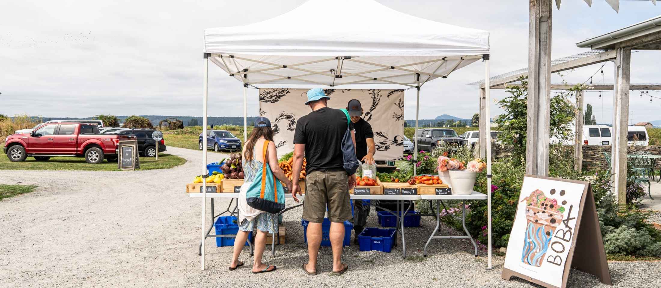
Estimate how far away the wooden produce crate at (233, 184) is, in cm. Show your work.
Opposite edges: (221, 181), (243, 182)
True size ~ 24.3 cm
Apparent size = sqrt((243 - 221)**2 + (182 - 181)**2) = 22 px
Focal length ~ 420 px
Distance = focal length * true size / apparent size = 420 * 24.3 / 22 = 463.9 cm
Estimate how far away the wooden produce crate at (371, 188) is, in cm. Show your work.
Opposite edges: (349, 191), (382, 191)
True size ~ 36.1 cm
Apparent size = 382 - 349 = 33 px
Distance = focal length * true size / apparent size = 420 * 36.1 / 33 = 459.5 cm
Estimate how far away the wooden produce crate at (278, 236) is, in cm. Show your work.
Opposite edges: (267, 234), (285, 234)
True size ~ 23.9 cm
Apparent size = 285 - 267 = 18 px
Distance = focal length * true size / apparent size = 420 * 23.9 / 18 = 557.7 cm
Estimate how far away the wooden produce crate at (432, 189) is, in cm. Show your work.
Opposite edges: (417, 187), (448, 187)
True size ~ 34.8 cm
Apparent size = 448 - 417 = 31 px
Distance = focal length * true size / apparent size = 420 * 34.8 / 31 = 471.5 cm
